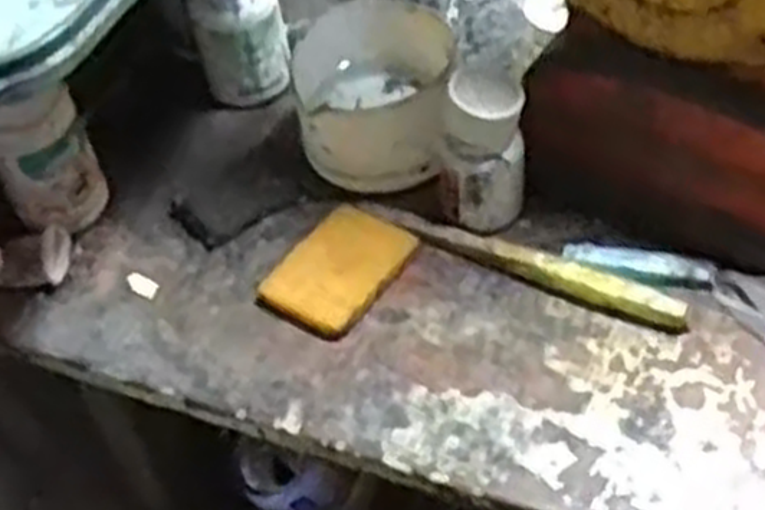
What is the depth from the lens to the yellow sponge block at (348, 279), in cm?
57.9
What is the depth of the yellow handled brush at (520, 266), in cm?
57.3
